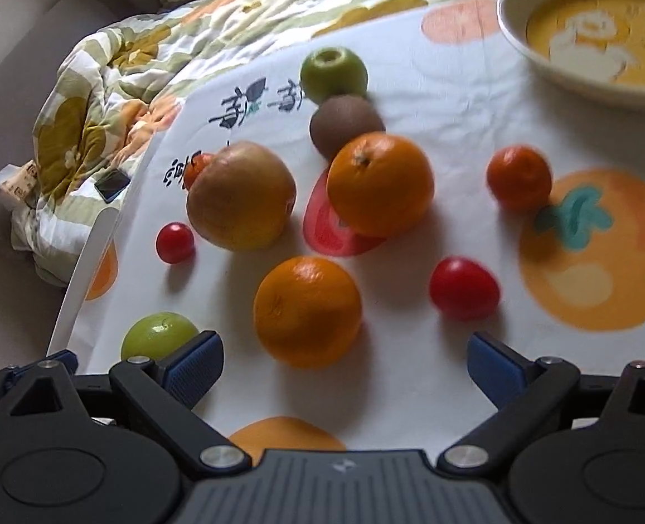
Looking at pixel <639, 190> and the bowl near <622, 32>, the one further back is the bowl near <622, 32>.
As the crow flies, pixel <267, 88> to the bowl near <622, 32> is 33.5cm.
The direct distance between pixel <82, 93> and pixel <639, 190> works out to 119.6cm.
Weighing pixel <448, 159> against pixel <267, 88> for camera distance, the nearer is pixel <448, 159>.
